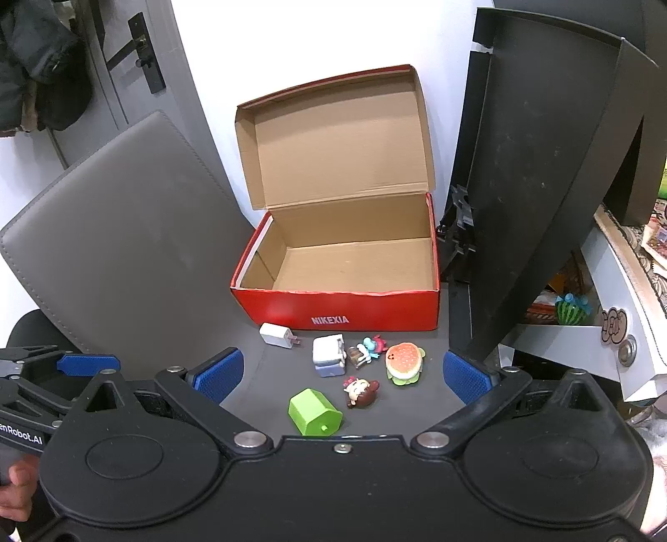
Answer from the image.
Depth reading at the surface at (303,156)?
54.3 cm
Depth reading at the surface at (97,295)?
31.8 cm
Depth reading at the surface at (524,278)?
25.4 cm
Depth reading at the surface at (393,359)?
40.9 cm
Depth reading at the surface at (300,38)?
42.9 cm
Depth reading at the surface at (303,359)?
47.6 cm
